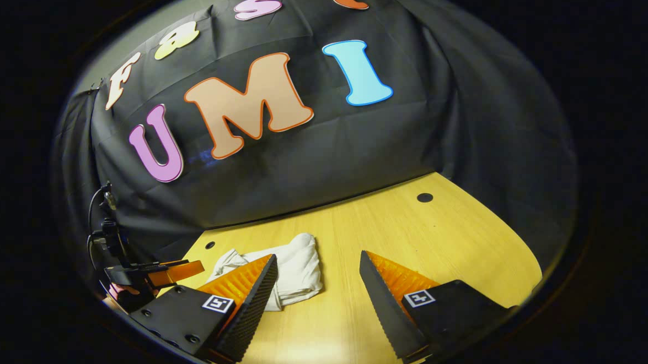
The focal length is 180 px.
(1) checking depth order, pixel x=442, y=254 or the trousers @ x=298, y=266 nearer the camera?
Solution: Pixel x=442, y=254.
